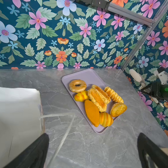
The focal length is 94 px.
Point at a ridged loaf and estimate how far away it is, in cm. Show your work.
Position in the image: (113, 95)
Edge pixels: (105, 87), (120, 102)
Span in pixels = sqrt((120 - 105)^2 + (102 - 87)^2) = 21 px
True span ≈ 12.7 cm
Distance from the camera = focal length * true span / span in pixels = 94 * 12.7 / 21 = 56.8 cm
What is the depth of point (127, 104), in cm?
65.4
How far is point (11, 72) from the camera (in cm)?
50.3
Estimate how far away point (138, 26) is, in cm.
66.3
